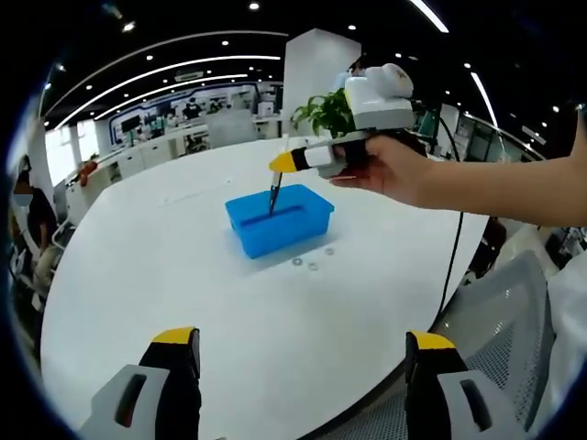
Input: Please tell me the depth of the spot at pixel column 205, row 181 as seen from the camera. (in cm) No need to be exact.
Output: 54cm.
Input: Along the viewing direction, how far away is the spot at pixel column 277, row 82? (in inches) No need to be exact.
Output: 167in.
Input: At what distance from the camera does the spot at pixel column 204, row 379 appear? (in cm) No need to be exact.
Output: 15cm.
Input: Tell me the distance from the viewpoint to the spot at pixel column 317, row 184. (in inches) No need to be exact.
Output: 21in.
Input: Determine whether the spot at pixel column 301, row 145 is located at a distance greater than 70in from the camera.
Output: No.
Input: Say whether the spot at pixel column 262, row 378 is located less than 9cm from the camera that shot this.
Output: No.
